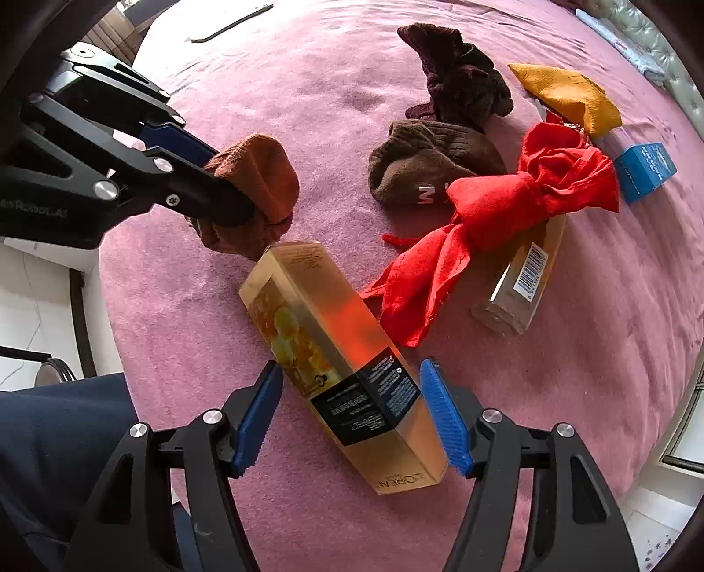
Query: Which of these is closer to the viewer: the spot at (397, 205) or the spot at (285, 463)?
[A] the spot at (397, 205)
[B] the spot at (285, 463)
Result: B
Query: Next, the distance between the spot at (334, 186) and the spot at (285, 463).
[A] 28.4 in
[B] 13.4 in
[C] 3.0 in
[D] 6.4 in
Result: D
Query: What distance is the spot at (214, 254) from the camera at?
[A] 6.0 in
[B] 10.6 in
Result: A
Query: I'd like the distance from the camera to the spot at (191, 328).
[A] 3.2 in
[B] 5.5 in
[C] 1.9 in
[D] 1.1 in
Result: B
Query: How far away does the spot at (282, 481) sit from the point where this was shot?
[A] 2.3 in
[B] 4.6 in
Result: B
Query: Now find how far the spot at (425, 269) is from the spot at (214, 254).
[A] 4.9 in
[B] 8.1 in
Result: A
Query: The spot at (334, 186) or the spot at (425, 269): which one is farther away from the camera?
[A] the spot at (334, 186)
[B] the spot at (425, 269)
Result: A
